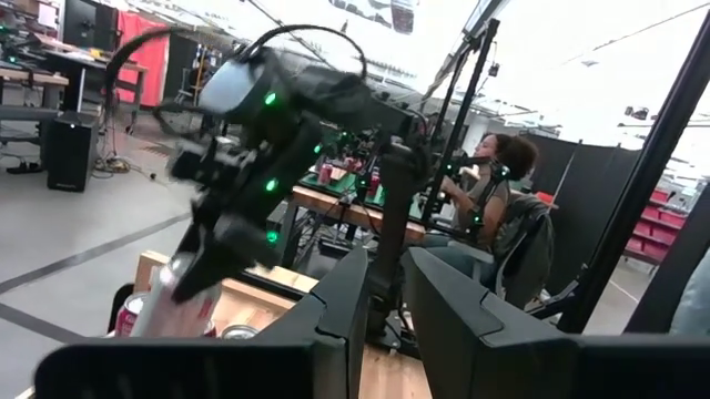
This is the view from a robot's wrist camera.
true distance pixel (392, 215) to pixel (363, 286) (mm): 572
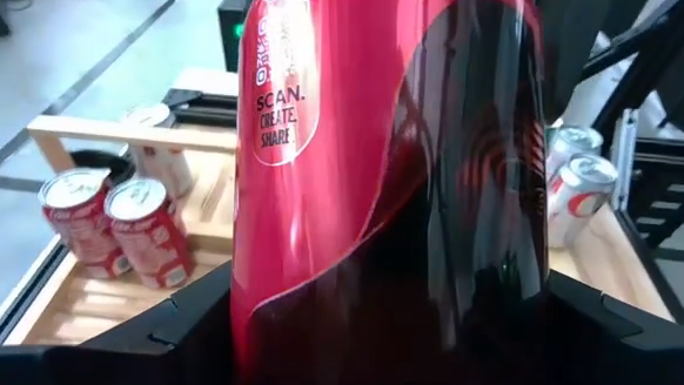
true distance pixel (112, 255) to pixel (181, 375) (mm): 411
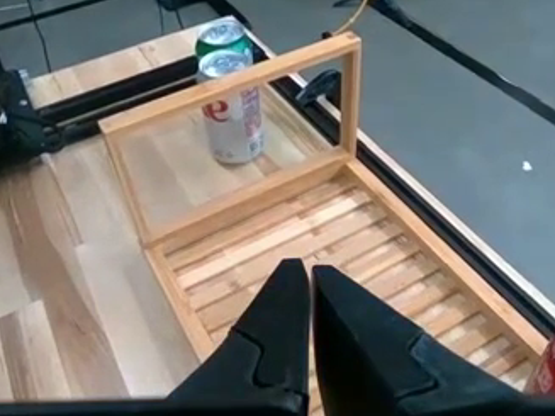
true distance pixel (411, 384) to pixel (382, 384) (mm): 3
